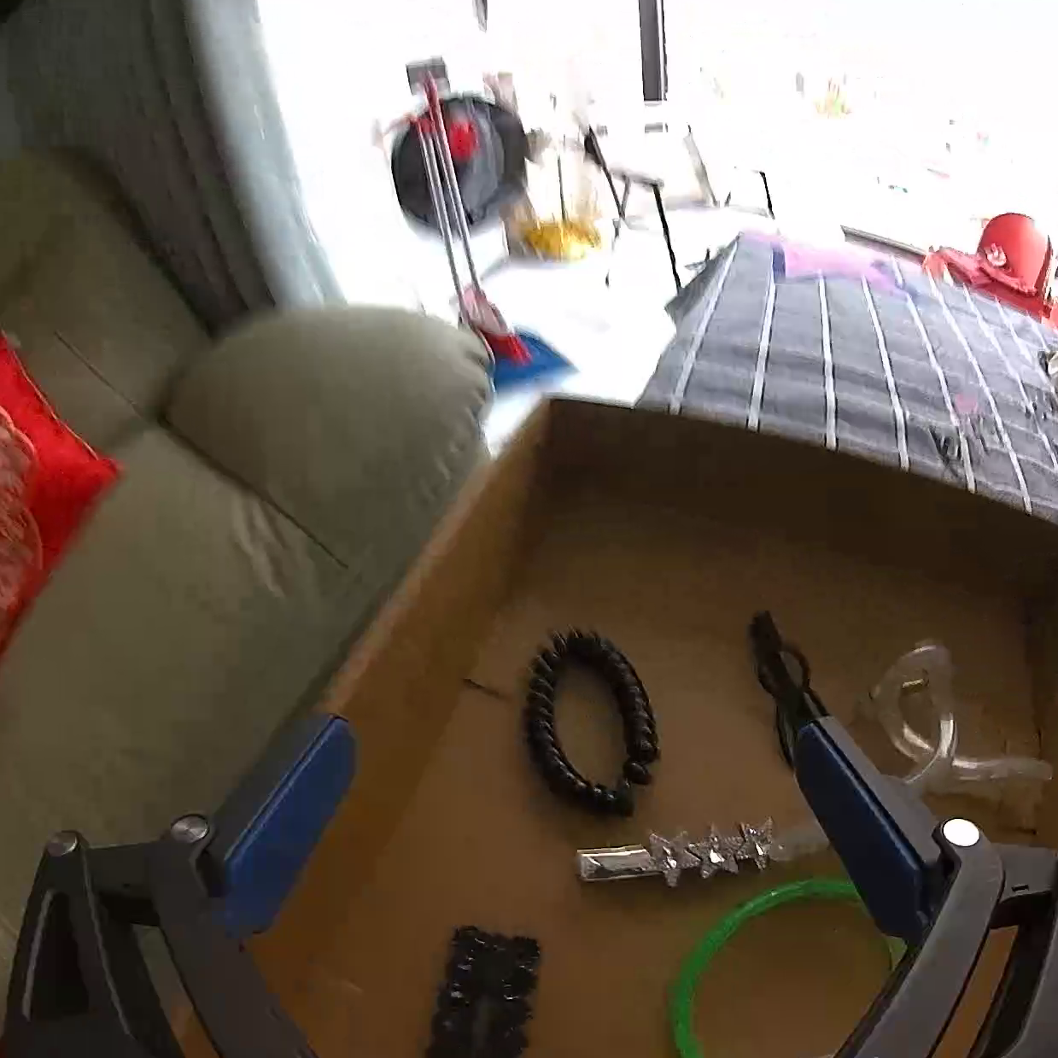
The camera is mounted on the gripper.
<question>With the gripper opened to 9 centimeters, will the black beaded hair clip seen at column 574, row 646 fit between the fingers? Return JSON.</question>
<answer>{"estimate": true}</answer>
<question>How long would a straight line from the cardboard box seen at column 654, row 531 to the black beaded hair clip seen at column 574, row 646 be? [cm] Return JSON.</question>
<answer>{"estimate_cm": 6.4}</answer>
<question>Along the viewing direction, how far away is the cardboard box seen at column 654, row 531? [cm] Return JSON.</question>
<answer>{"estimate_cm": 21.5}</answer>
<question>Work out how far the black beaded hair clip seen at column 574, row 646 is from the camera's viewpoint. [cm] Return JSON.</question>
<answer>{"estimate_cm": 18.0}</answer>
